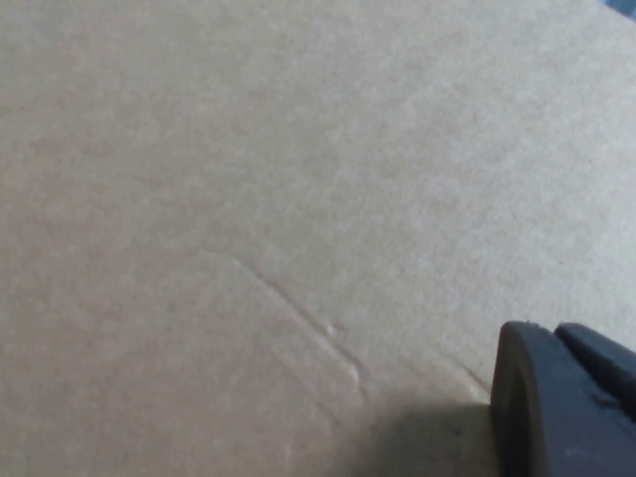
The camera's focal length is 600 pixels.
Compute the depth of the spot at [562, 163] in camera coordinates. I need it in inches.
7.4 in
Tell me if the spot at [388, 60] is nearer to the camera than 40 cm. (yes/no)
Yes
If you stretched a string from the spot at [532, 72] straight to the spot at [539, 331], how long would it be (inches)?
5.1 in
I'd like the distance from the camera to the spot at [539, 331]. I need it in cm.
11.3 cm
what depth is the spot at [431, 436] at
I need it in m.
0.130 m
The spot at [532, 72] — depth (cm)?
21.2 cm
